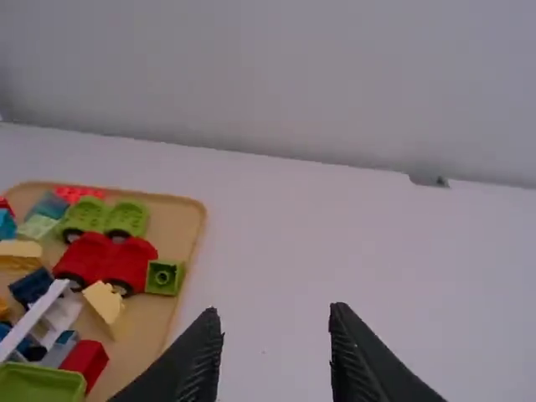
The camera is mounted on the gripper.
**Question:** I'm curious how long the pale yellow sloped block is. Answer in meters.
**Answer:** Approx. 0.047 metres

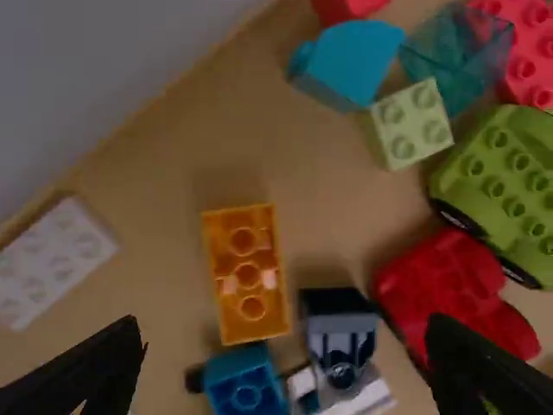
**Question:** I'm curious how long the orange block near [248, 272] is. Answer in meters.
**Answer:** Approx. 0.063 metres

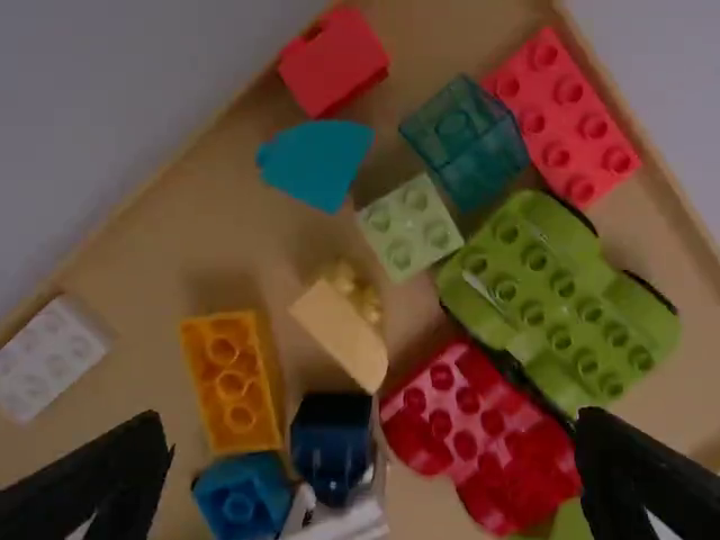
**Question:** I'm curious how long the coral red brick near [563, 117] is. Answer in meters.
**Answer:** Approx. 0.065 metres

